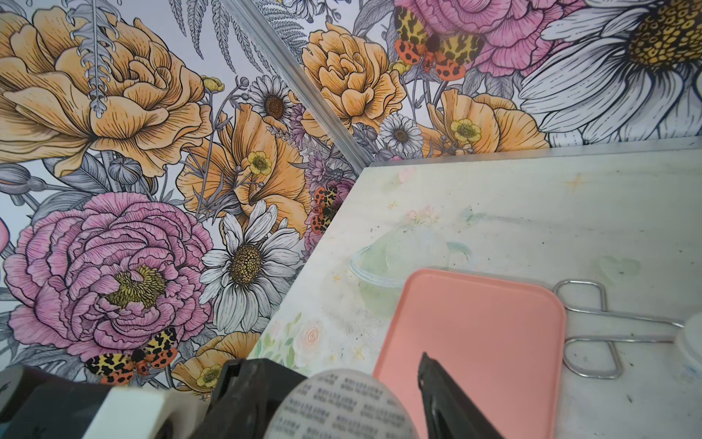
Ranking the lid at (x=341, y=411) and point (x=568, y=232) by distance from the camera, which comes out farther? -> point (x=568, y=232)
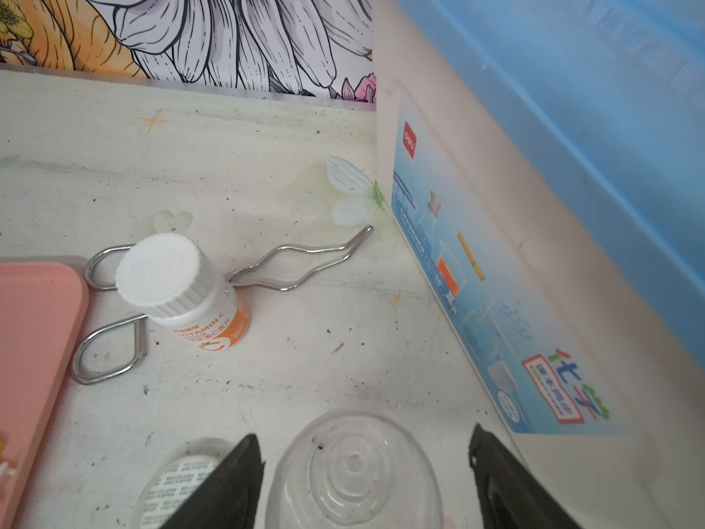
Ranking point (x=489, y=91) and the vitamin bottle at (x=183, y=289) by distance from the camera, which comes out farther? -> the vitamin bottle at (x=183, y=289)
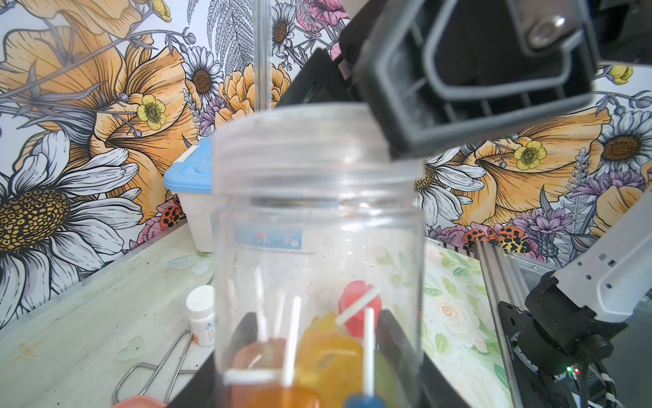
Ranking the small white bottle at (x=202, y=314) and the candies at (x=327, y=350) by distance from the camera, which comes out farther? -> the small white bottle
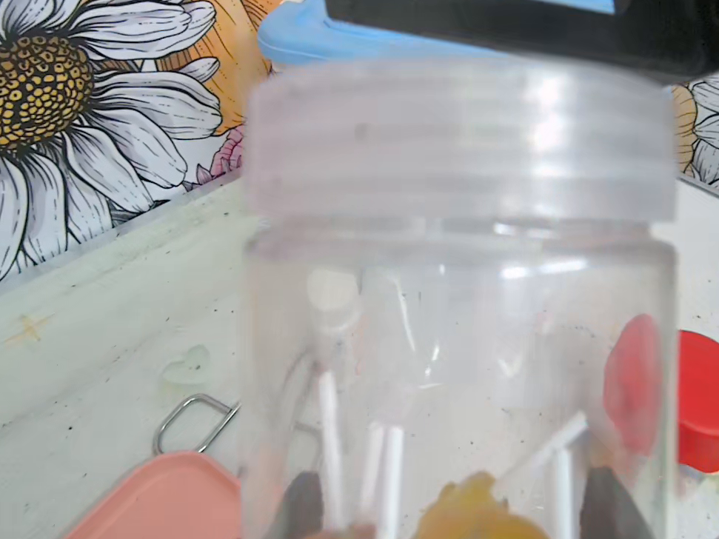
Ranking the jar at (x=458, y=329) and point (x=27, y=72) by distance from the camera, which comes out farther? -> point (x=27, y=72)
